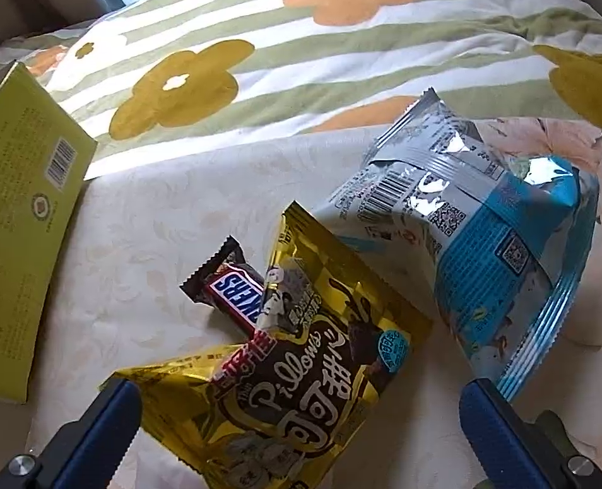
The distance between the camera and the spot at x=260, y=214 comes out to 22.7cm.
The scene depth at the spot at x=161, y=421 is 11.1cm.
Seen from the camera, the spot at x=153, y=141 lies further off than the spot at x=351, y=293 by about 41.9cm.
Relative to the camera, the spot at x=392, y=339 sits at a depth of 15.1cm.
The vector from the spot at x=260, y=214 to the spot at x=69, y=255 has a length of 15.8cm.
